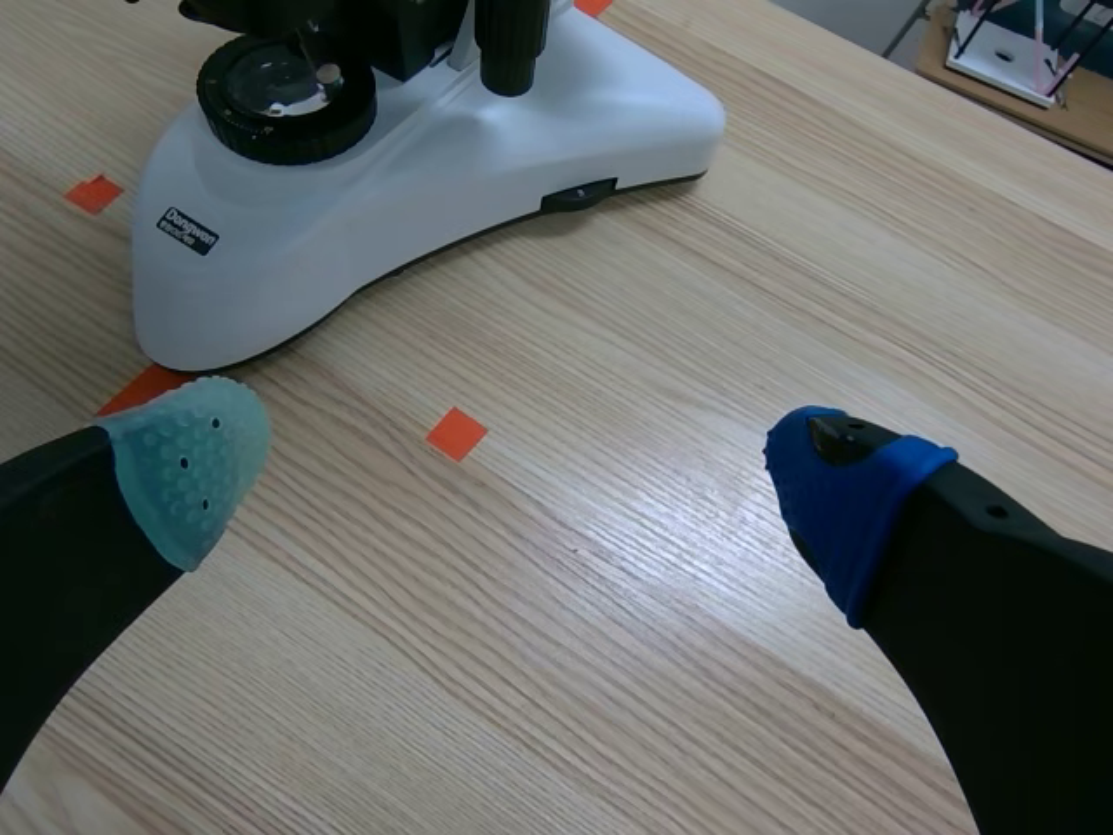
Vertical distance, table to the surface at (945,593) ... 19.6 cm
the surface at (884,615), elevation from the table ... 18.2 cm
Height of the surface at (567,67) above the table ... 5.9 cm
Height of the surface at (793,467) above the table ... 17.7 cm
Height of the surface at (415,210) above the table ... 4.6 cm
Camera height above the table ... 27.1 cm
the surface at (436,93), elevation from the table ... 7.2 cm
